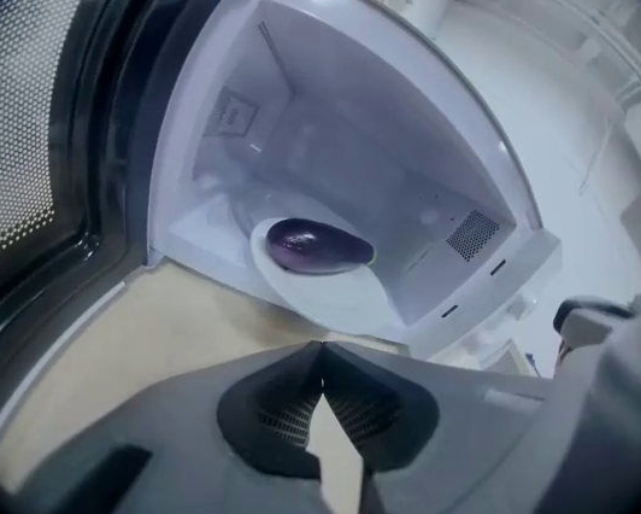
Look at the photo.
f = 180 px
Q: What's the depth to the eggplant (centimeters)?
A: 14.3 centimetres
